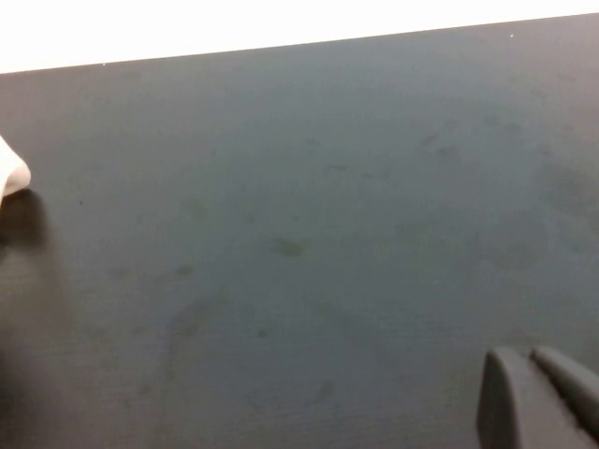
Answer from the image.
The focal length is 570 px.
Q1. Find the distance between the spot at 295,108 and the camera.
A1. 48.5 cm

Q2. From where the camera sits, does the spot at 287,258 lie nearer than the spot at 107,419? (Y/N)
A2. N

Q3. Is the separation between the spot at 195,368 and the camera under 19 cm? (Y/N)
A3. N

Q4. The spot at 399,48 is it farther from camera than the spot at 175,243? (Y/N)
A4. Y

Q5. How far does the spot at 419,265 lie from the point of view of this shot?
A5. 34.3 cm

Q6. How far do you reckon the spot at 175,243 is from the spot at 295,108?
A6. 18.2 cm

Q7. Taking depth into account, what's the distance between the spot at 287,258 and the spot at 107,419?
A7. 13.6 cm

